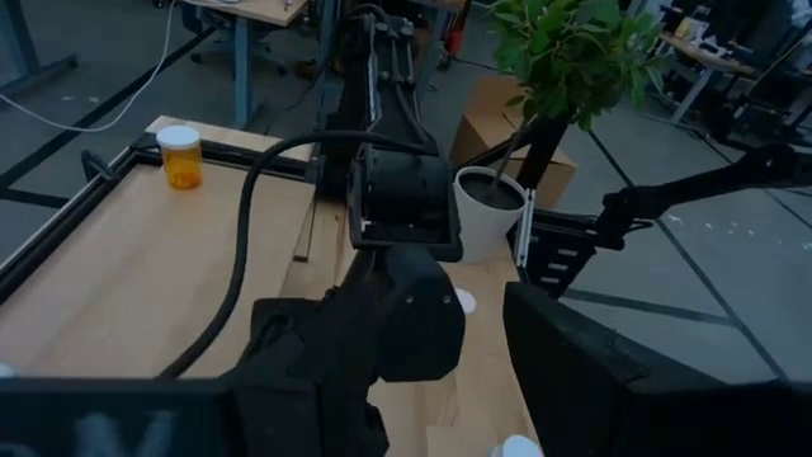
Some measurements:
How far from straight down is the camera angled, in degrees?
52°.
